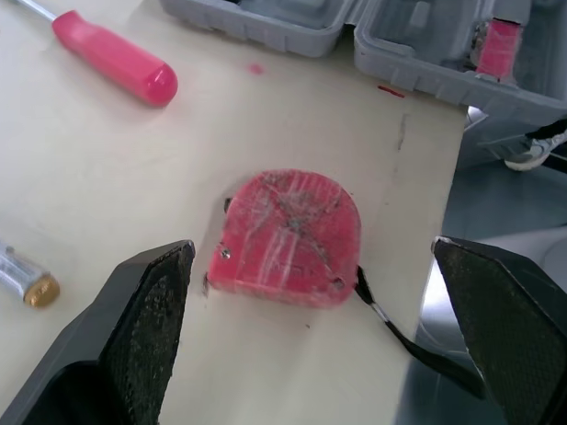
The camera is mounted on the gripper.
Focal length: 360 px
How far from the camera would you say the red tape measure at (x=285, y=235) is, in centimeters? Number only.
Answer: 14.0
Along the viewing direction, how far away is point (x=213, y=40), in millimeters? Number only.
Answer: 208
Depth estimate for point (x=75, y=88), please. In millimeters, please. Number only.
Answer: 189
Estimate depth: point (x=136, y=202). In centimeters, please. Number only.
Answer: 16.2
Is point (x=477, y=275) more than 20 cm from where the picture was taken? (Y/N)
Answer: N.
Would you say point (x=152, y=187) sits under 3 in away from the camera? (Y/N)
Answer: N.
